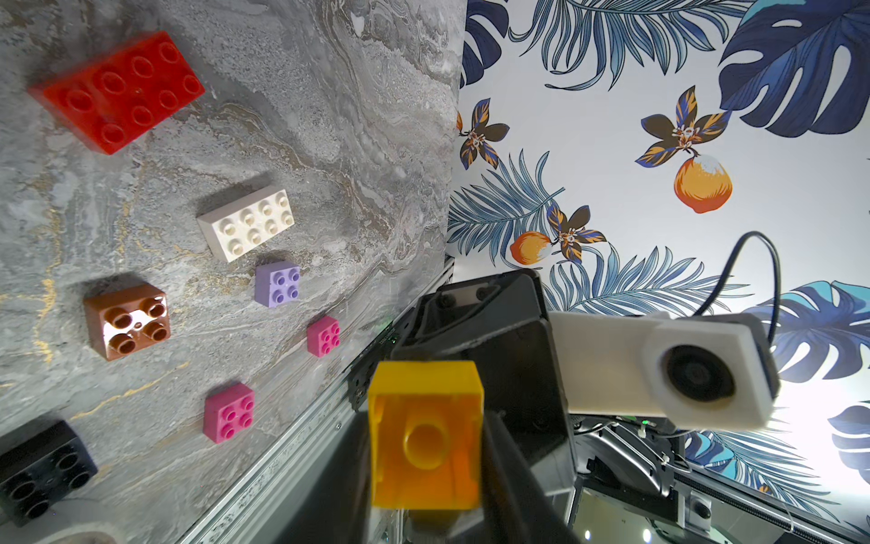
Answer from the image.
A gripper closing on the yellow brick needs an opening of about 3.1 centimetres.
